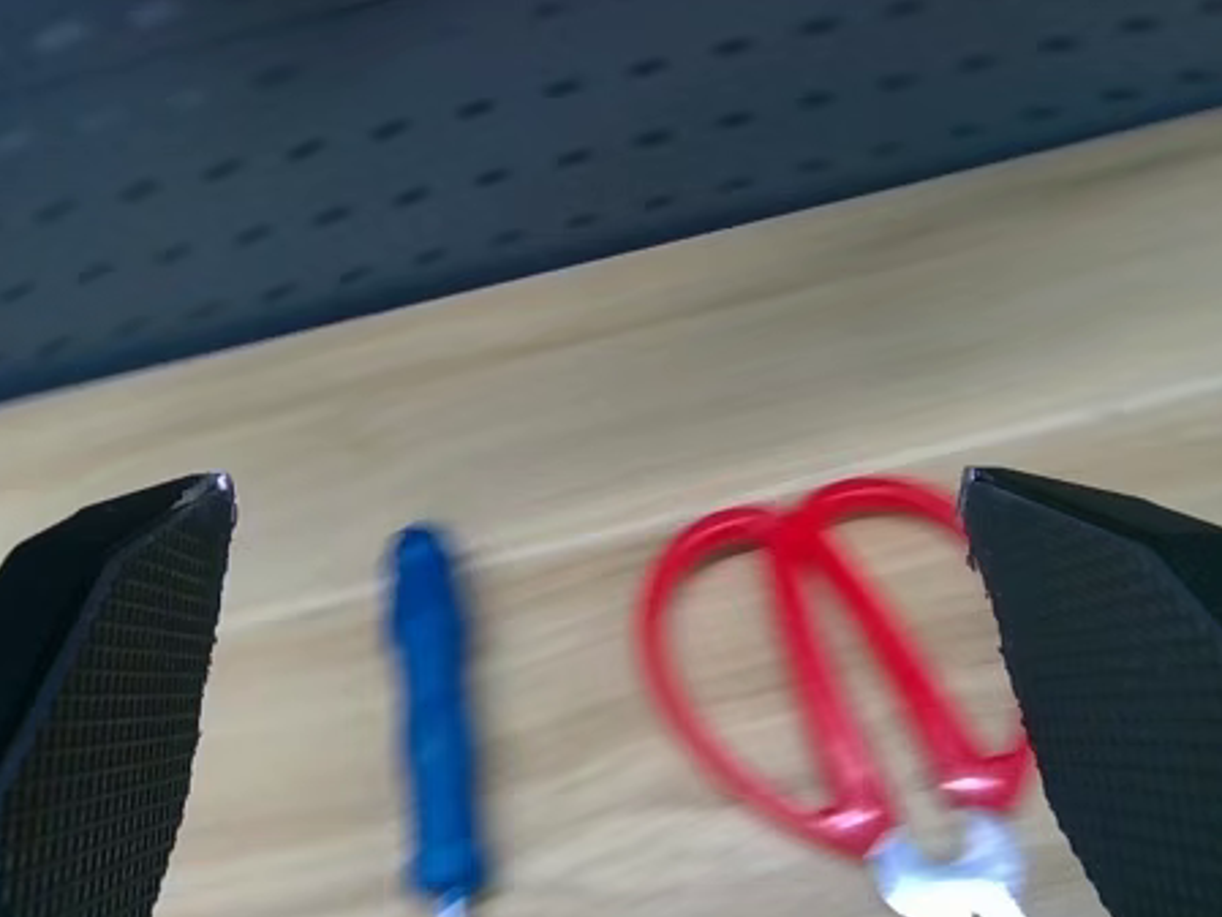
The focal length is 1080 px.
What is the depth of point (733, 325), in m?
0.31
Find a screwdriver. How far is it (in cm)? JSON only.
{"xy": [436, 717], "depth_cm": 24.5}
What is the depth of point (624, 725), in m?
0.25
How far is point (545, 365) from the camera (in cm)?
31.7
